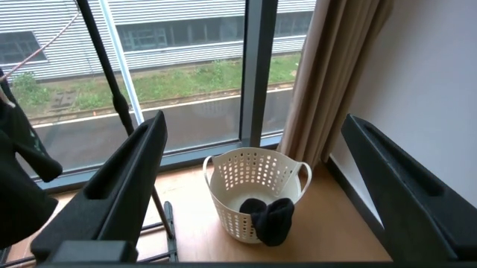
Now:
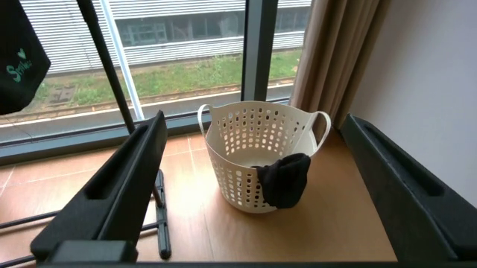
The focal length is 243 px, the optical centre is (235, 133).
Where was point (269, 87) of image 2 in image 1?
[268, 91]
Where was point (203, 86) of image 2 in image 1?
[203, 91]
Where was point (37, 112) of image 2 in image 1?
[39, 116]
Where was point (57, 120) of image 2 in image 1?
[59, 125]
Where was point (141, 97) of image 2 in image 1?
[141, 102]
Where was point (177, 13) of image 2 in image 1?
[177, 18]
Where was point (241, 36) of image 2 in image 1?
[240, 41]
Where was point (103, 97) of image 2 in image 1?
[104, 102]
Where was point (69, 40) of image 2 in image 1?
[70, 46]
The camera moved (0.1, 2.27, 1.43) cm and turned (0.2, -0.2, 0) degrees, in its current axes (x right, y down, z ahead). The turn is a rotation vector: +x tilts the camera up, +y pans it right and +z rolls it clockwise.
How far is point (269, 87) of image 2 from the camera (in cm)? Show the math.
Match in image 1: (268, 91)
Lens distortion: small
Corrected for the turn = (268, 91) rotated by (-0.2, 0.2, 0) degrees = (269, 92)
Disparity in y = 92 - 87 = 5 px, too small to triangulate
Depth by eye ~ 136.4 cm
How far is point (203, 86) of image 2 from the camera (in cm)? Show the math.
Match in image 1: (203, 91)
Lens distortion: small
Corrected for the turn = (203, 91) rotated by (-0.2, 0.2, 0) degrees = (204, 92)
Disparity in y = 92 - 86 = 6 px, too small to triangulate
Depth by eye ~ 129.4 cm
